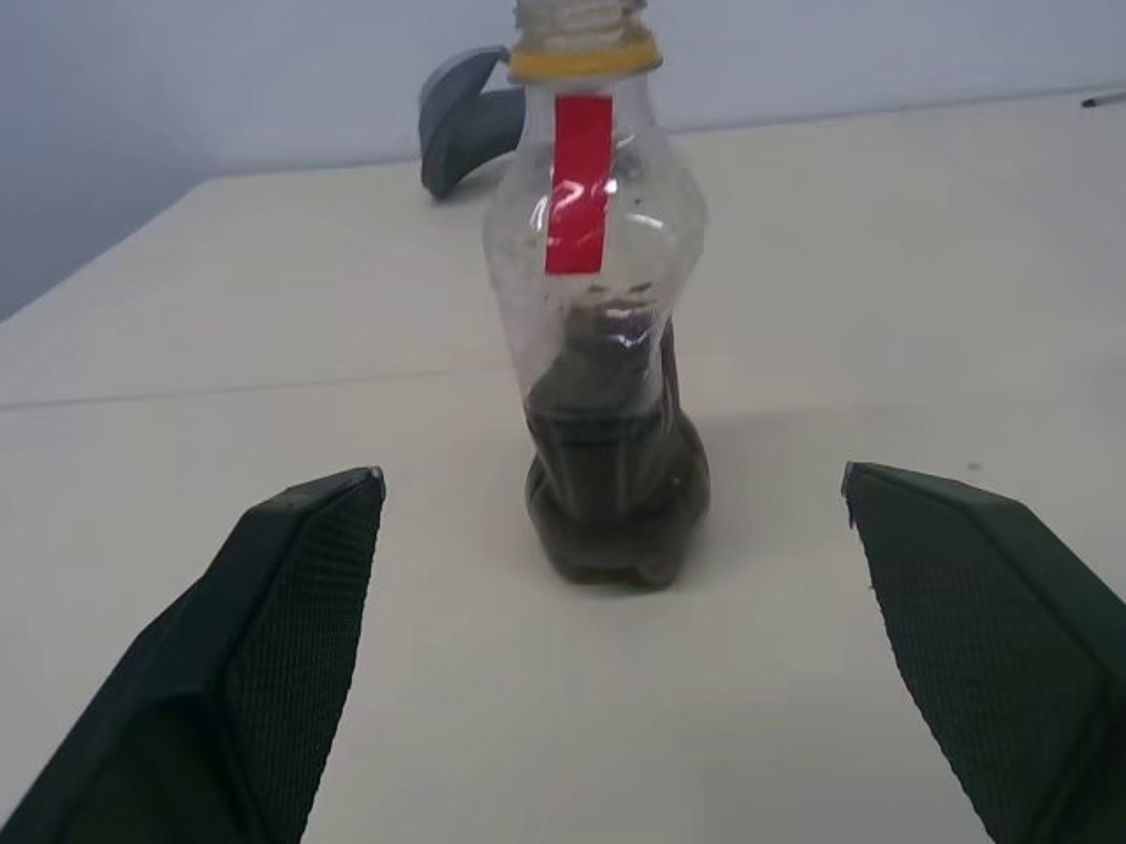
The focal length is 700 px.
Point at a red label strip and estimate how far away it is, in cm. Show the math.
Position in the image: (584, 118)
Opposite edges: (575, 273), (586, 97)
Span in pixels = √((586 − 575)² + (273 − 97)²) = 176 px
Actual span ≈ 3.4 cm
Distance from the camera = focal length × actual span / span in pixels = 700 × 3.4 / 176 = 13.5 cm
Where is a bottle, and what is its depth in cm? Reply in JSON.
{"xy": [595, 220], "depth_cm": 14.0}
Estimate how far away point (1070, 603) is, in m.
0.06
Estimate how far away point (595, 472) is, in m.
0.17
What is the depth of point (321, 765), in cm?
7.5
